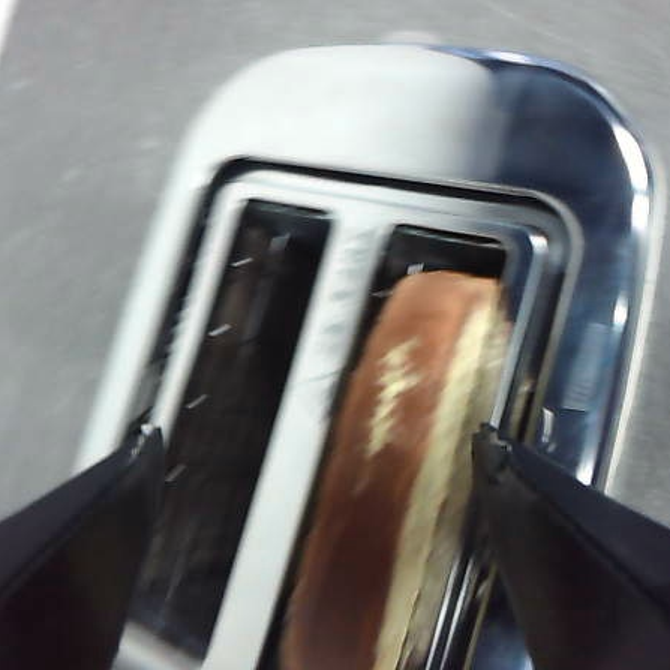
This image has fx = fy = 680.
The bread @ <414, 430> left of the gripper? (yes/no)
No.
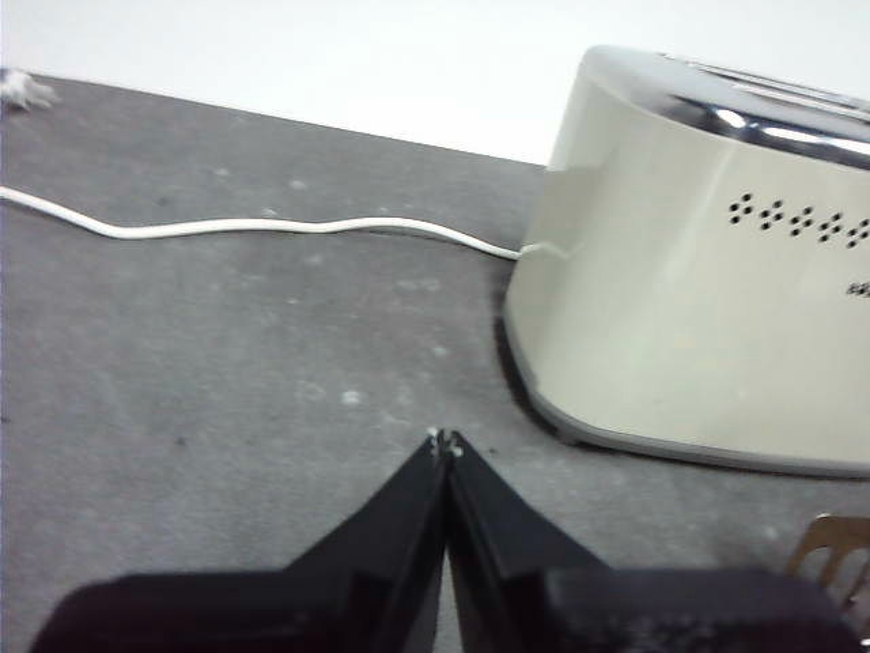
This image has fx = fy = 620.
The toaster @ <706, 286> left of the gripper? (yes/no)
No.
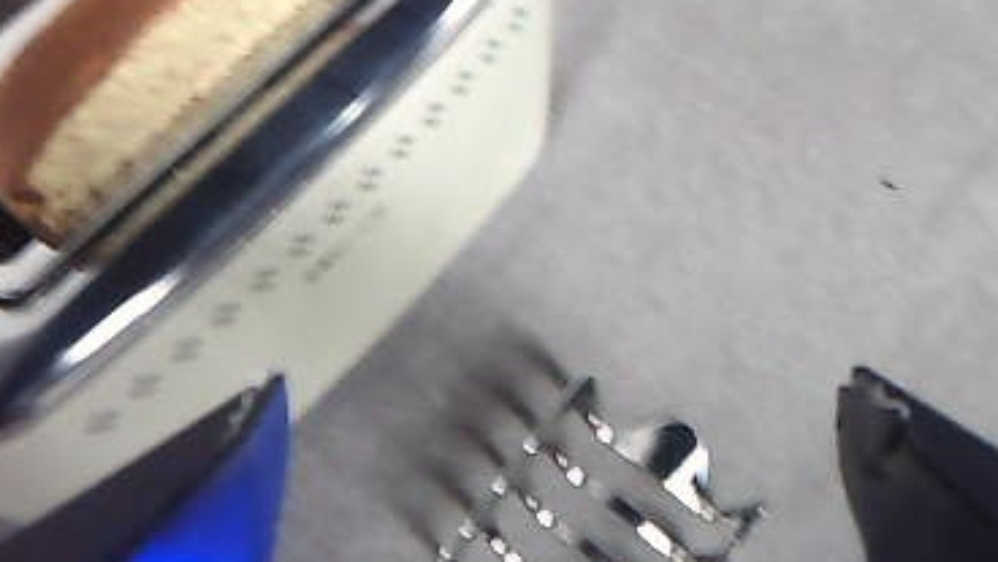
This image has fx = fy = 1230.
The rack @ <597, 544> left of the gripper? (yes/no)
No.
